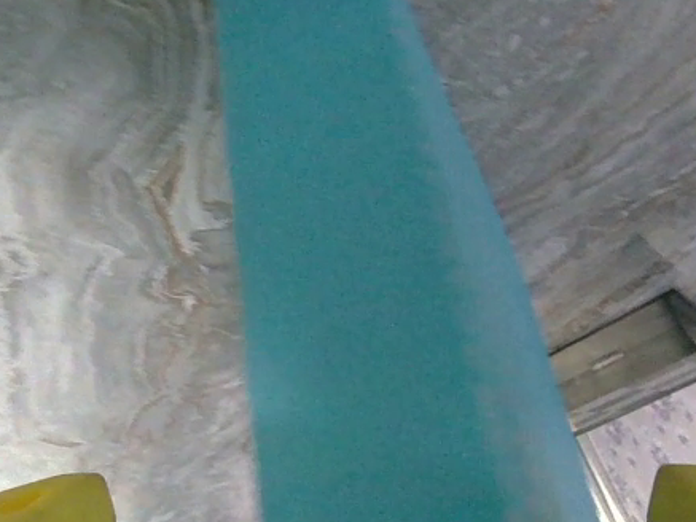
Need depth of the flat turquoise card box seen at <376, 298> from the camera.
Approximately 0.063 metres

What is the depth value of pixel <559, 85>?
Approximately 0.156 metres

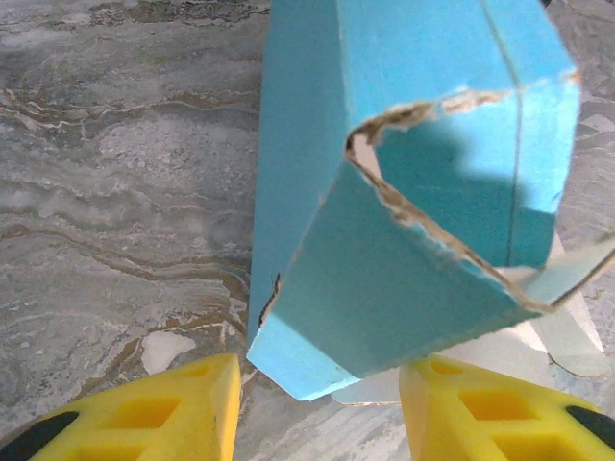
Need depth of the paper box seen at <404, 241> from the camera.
Approximately 0.052 metres

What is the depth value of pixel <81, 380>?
Approximately 0.149 metres

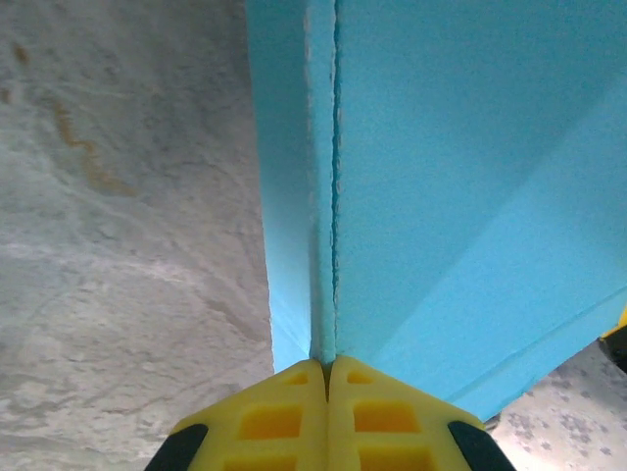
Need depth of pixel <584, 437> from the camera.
Approximately 0.641 metres

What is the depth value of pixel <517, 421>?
Approximately 0.709 metres

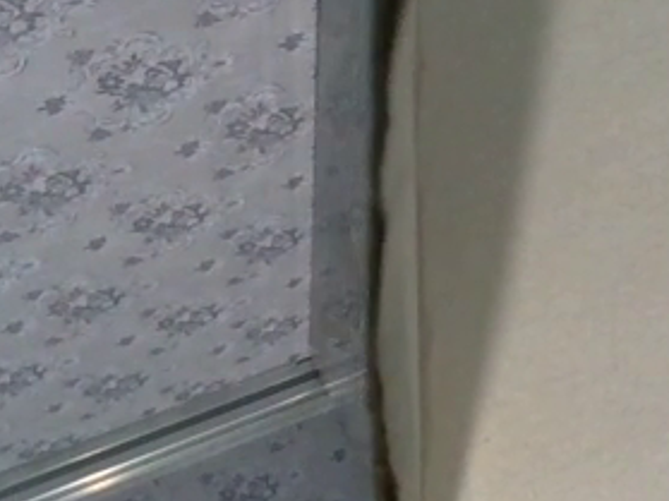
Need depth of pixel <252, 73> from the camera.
Approximately 0.535 metres

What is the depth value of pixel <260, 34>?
Approximately 0.517 metres

